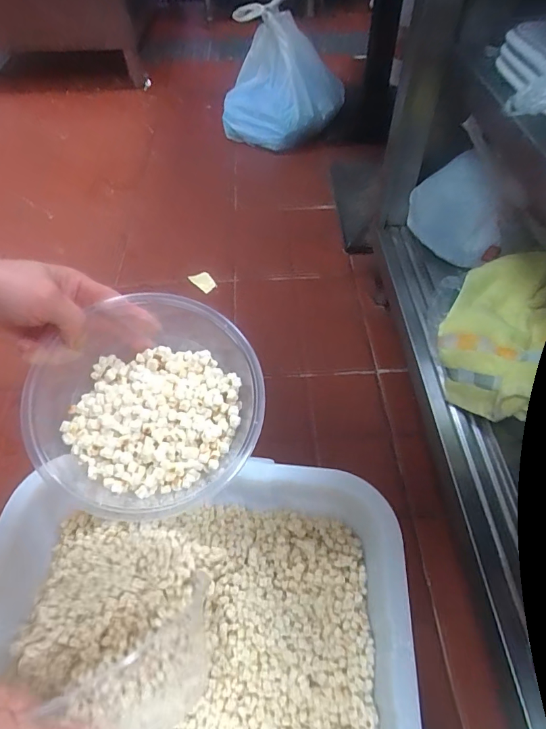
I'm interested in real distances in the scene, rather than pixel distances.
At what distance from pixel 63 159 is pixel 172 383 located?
152.2 cm

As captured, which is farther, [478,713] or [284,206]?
[284,206]

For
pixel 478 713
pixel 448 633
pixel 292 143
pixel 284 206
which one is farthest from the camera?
pixel 292 143

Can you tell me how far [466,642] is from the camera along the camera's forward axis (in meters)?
0.607

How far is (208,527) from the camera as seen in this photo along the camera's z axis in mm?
470

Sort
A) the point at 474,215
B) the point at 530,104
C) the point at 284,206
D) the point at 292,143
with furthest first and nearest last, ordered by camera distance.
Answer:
the point at 292,143
the point at 284,206
the point at 474,215
the point at 530,104

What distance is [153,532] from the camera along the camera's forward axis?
44.3 centimetres

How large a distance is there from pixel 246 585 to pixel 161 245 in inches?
44.95

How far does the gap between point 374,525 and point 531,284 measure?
0.433m

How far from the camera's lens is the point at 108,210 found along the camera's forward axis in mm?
1360

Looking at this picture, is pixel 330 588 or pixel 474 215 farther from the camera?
pixel 474 215

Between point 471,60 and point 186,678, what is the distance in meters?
0.858

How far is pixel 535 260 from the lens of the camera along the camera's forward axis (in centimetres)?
62.6

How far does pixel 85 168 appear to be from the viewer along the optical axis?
1.441 m

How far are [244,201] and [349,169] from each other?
32.5cm

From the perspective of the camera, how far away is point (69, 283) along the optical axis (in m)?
0.320

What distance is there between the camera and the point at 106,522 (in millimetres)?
455

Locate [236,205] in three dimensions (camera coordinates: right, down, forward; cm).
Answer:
(-11.4, -49.3, 130.7)

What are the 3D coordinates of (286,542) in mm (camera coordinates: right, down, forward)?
(15, 197, 467)

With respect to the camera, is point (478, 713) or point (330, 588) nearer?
point (330, 588)

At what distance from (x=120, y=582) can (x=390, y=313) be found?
778 millimetres

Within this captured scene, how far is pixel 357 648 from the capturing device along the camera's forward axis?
15.73 inches

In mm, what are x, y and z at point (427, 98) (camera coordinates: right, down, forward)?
(311, -536, 850)
